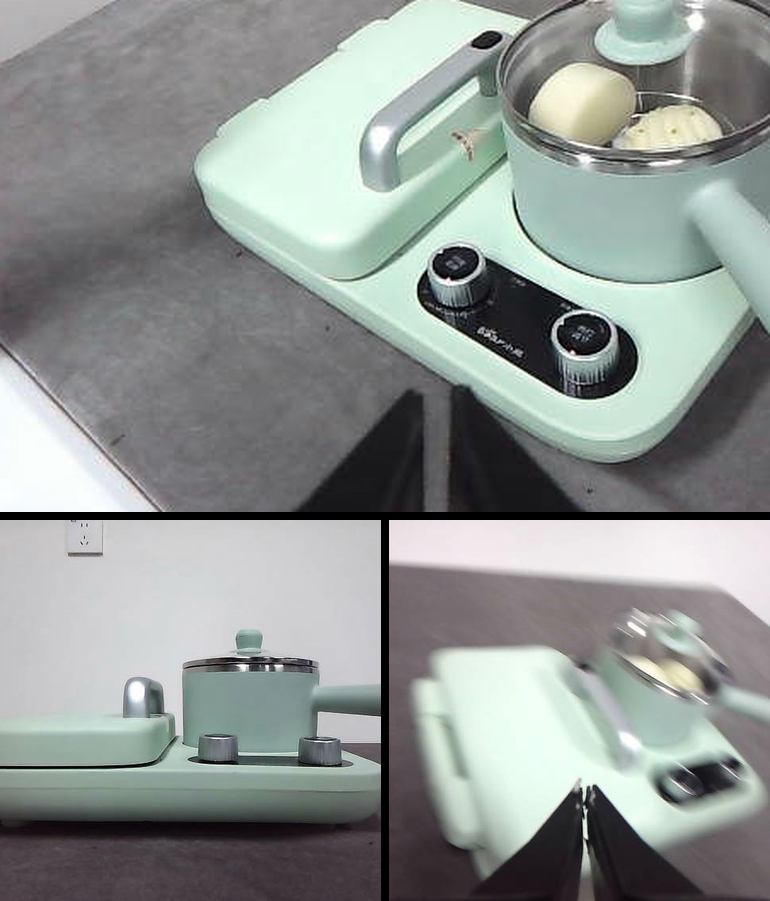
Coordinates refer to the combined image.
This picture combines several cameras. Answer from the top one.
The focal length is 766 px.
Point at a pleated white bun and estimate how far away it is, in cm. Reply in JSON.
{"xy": [671, 126], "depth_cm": 40.1}
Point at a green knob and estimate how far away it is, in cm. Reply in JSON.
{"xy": [642, 15], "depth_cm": 37.4}
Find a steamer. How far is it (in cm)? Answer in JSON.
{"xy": [649, 155], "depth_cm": 35.8}
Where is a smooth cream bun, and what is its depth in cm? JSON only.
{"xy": [581, 101], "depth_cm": 43.4}
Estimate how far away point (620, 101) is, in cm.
44.0
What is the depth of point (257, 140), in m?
0.519
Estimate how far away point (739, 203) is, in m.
0.362
